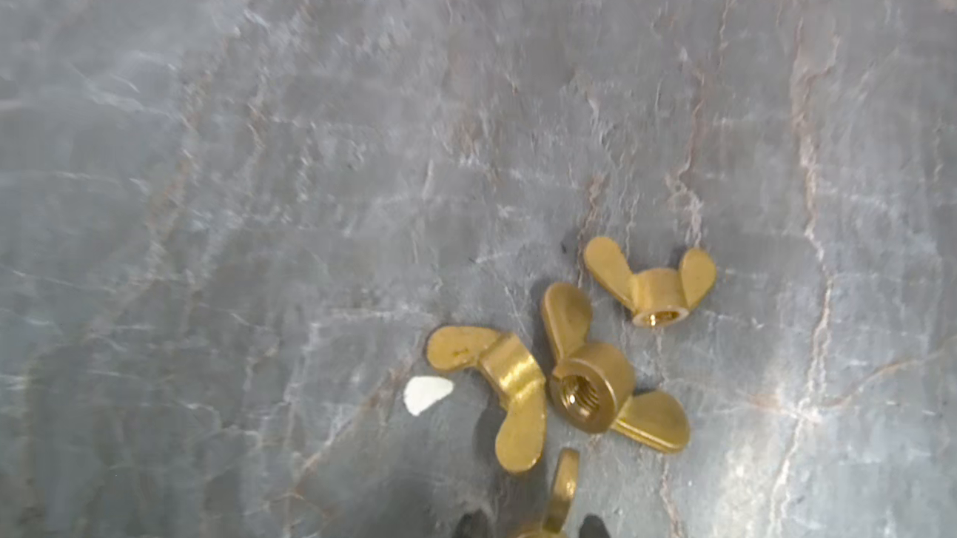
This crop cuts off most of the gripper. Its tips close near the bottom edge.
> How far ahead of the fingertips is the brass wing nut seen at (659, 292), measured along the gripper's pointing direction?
43 millimetres
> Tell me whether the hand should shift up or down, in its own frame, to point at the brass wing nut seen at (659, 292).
Up
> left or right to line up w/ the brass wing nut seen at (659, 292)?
Right
